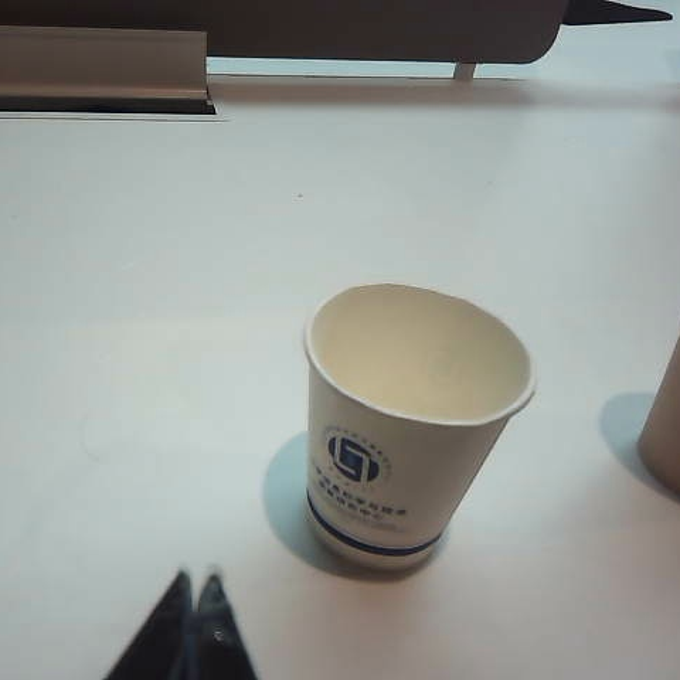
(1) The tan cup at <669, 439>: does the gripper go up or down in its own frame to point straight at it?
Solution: down
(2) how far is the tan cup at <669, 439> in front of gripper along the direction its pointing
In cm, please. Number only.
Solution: 15.3
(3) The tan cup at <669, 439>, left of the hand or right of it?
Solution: right
